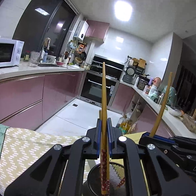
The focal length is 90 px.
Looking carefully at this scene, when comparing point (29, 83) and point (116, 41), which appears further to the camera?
point (116, 41)

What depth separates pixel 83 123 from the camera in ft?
5.071

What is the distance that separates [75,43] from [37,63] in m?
1.636

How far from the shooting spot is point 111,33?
227.2 centimetres

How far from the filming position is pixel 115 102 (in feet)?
7.396

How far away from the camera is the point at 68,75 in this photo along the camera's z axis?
150.9cm

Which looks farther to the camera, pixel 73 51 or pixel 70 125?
pixel 73 51

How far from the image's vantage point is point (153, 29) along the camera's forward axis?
142.9 cm

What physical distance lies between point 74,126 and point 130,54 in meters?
2.365

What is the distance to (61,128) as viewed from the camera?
1261 mm

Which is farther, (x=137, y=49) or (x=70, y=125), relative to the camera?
(x=137, y=49)

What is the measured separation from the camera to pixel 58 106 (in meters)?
1.510

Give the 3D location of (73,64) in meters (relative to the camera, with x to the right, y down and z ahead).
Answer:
(-0.711, -0.956, 2.469)

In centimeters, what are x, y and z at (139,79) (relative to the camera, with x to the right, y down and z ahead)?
(87.3, -39.0, 179.2)

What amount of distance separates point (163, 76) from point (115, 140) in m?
1.690

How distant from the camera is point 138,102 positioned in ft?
4.843

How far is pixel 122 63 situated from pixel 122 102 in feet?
3.709
